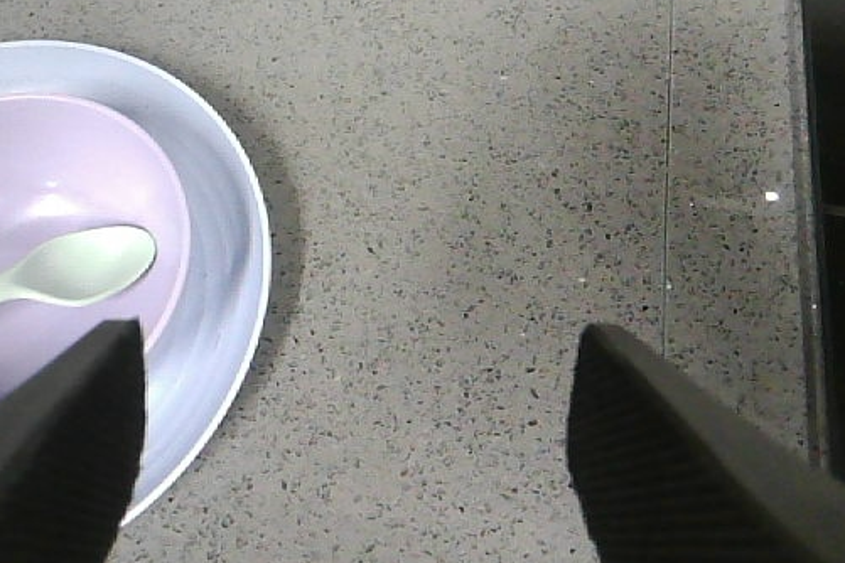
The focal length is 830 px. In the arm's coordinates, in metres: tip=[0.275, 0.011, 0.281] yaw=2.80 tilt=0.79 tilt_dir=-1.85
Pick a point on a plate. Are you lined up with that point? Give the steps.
Plate: pixel (198, 364)
Going straight down, the gripper lands at: (387, 487)
Offset right in the picture ≈ -0.073 m
Offset up in the picture ≈ 0.044 m
Picture right, in the arm's axes = (cos(yaw), sin(yaw)) = (cos(2.80), sin(2.80)) = (-0.942, 0.335)
Picture up, in the arm's axes = (-sin(yaw), cos(yaw)) = (-0.335, -0.942)
Move = offset right · picture right + offset up · picture up = -0.073 · (-0.942, 0.335) + 0.044 · (-0.335, -0.942) = (0.054, -0.066) m
Target = tip + move = (0.275, 0.011) + (0.054, -0.066) = (0.329, -0.055) m
Distance to move = √(0.054² + (-0.066)²) = 0.085 m
Lined up (within 0.02 m)? 0.085 ≥ 0.02, so no
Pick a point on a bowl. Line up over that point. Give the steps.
Bowl: pixel (5, 174)
Going straight down, the gripper lands at: (387, 487)
Offset right in the picture ≈ -0.157 m
Offset up in the picture ≈ 0.120 m
Picture right, in the arm's axes = (cos(yaw), sin(yaw)) = (cos(2.80), sin(2.80)) = (-0.942, 0.335)
Picture up, in the arm's axes = (-sin(yaw), cos(yaw)) = (-0.335, -0.942)
Move = offset right · picture right + offset up · picture up = -0.157 · (-0.942, 0.335) + 0.120 · (-0.335, -0.942) = (0.108, -0.166) m
Target = tip + move = (0.275, 0.011) + (0.108, -0.166) = (0.383, -0.155) m
Distance to move = √(0.108² + (-0.166)²) = 0.198 m
Lined up to begin with (within 0.02 m)? 0.198 ≥ 0.02, so no
